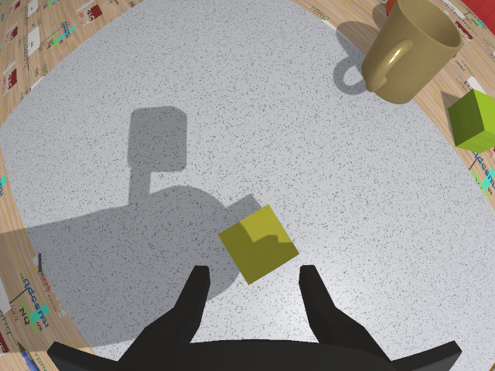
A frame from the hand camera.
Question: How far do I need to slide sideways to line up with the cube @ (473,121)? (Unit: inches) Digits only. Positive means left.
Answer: -8.6

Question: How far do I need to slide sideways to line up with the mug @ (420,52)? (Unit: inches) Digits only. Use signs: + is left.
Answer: -5.0

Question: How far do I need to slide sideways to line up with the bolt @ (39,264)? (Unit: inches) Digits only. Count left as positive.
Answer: +8.1

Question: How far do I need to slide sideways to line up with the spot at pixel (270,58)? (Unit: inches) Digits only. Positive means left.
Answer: -0.6

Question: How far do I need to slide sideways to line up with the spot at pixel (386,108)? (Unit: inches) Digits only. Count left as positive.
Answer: -5.1

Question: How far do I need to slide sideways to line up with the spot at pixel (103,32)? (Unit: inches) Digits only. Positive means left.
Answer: +7.5

